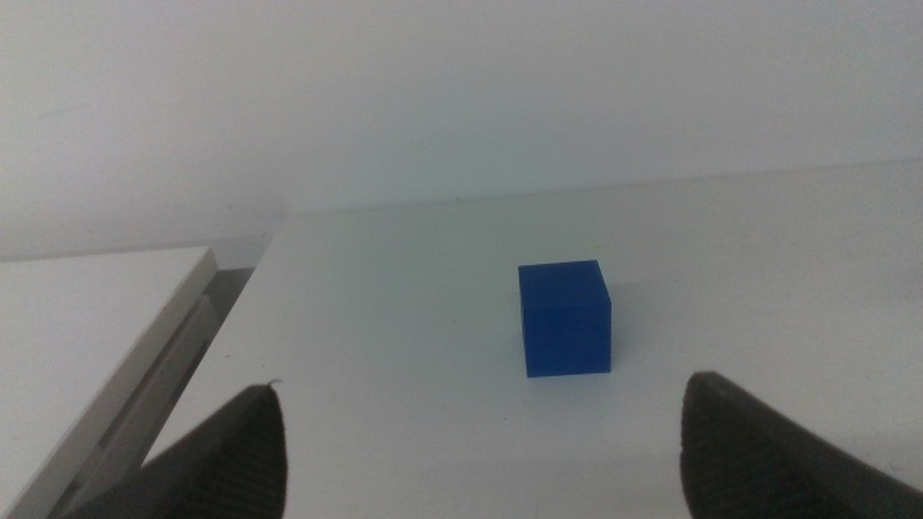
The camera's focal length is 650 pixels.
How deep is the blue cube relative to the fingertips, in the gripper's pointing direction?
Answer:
23.5 cm
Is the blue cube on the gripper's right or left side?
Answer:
right
